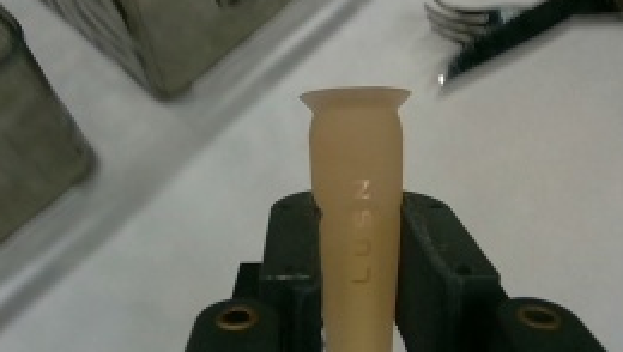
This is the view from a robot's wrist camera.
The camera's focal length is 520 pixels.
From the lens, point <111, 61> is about 0.228 metres away.
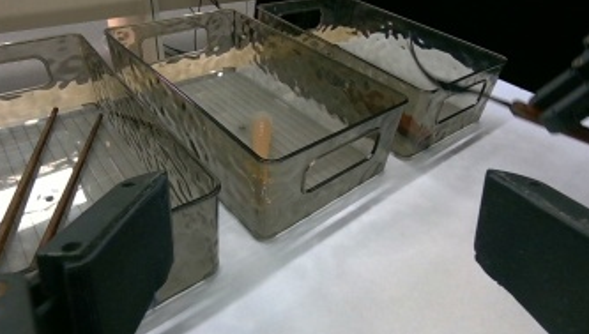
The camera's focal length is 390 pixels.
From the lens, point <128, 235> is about 0.075 metres away.
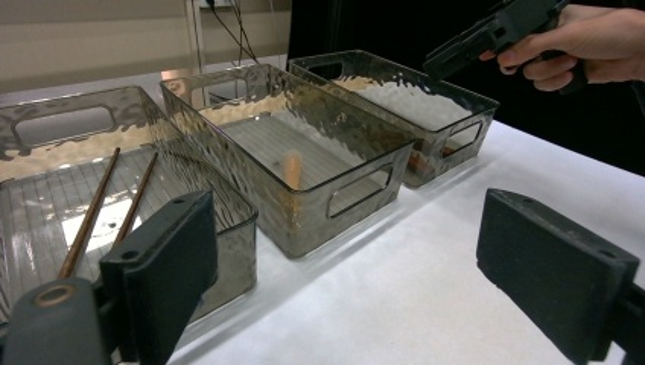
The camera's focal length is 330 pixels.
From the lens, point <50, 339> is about 0.049 metres away.
